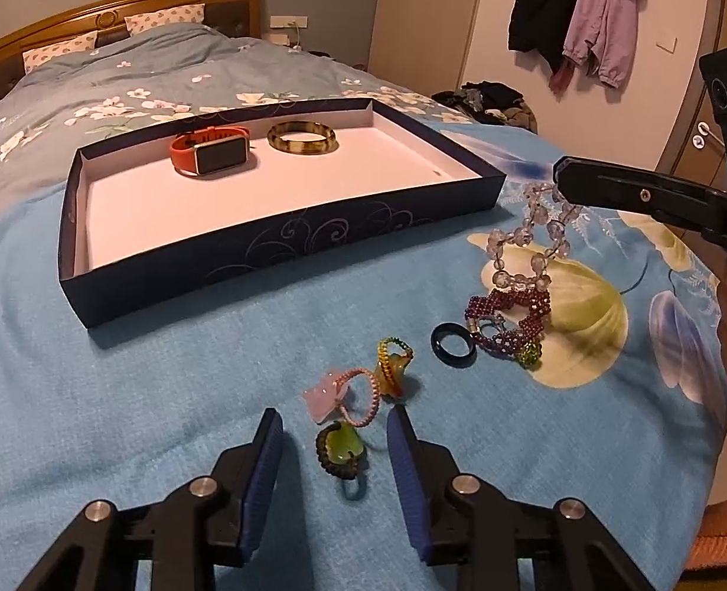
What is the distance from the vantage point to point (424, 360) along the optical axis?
160 mm

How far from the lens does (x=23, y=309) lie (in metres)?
0.135

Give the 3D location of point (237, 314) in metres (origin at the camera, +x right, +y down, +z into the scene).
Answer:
(-0.058, 0.008, 0.161)

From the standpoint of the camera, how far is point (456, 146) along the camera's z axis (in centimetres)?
29.3

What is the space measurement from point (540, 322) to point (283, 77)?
1039 millimetres

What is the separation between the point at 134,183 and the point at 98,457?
0.213 metres

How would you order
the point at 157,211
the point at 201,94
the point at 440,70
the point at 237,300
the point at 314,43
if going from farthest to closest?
1. the point at 314,43
2. the point at 440,70
3. the point at 201,94
4. the point at 157,211
5. the point at 237,300

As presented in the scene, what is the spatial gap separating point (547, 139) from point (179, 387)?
1.843 metres

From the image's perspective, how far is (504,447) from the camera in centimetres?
13.3

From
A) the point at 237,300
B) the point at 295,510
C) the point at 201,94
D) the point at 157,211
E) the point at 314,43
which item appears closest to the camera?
the point at 295,510

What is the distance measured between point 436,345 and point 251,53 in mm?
1557

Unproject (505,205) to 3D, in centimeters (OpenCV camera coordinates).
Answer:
(12.2, -7.8, 28.9)

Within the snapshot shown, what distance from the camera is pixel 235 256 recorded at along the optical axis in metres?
0.169

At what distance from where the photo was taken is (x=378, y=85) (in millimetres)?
943

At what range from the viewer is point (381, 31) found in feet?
6.822

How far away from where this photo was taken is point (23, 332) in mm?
125

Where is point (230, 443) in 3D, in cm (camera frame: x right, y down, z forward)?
(-4.8, 5.3, 11.7)

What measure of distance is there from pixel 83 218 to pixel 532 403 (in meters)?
0.290

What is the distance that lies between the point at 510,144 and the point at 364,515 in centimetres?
47.7

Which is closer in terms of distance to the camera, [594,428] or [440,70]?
[594,428]

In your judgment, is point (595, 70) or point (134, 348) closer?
point (134, 348)

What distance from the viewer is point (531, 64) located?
1376 millimetres

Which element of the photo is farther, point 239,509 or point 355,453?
point 355,453
